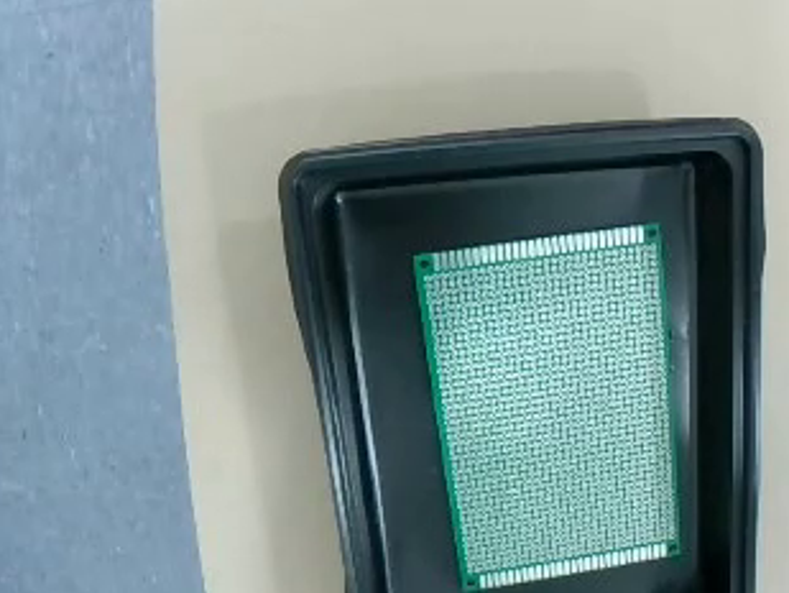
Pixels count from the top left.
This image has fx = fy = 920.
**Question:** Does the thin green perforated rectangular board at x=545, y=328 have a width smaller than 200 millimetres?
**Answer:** yes

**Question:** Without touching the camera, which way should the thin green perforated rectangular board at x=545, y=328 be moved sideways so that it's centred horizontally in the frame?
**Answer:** left

